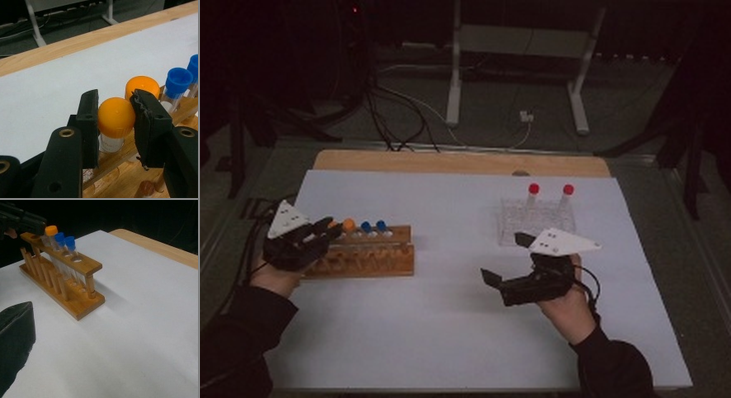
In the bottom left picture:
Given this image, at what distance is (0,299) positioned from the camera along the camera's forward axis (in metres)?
0.379

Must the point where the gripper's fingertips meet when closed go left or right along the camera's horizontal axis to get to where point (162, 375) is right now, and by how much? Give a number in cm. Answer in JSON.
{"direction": "right", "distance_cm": 7.3}

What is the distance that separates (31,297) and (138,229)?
1417 millimetres

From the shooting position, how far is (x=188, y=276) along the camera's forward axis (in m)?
0.390

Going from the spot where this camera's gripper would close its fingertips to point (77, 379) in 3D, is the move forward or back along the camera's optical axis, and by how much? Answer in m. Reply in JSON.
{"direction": "forward", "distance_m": 0.128}

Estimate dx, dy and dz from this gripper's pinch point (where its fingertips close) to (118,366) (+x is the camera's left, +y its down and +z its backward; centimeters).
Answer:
(-1.6, 8.8, -13.7)

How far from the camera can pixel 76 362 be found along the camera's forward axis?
10.22 inches

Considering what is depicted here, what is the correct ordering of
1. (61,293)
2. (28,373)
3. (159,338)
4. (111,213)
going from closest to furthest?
(28,373), (159,338), (61,293), (111,213)

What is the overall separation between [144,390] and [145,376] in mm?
18

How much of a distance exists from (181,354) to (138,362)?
6.2 cm

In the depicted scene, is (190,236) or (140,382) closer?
(140,382)

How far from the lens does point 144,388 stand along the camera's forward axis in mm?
225

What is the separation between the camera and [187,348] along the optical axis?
0.857 ft

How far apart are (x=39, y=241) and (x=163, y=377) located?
0.337 metres

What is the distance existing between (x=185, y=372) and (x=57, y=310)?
23.2cm

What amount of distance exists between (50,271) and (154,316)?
202mm

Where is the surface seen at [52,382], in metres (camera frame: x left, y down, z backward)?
(0.062, 0.112, -0.240)

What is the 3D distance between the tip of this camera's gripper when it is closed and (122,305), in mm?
230

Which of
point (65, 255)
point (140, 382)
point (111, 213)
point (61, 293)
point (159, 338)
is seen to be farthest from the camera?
point (111, 213)

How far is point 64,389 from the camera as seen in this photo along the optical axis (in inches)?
9.14

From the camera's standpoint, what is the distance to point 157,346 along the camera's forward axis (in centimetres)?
26.8

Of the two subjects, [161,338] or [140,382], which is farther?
[161,338]

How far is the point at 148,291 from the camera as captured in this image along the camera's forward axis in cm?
36.3

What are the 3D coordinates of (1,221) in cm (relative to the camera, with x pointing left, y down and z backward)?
(15.2, -12.1, -28.1)

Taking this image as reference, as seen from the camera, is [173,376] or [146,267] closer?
[173,376]

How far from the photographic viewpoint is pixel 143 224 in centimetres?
151.1

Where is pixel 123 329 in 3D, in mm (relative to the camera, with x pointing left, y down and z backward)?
(-41, 50, -298)
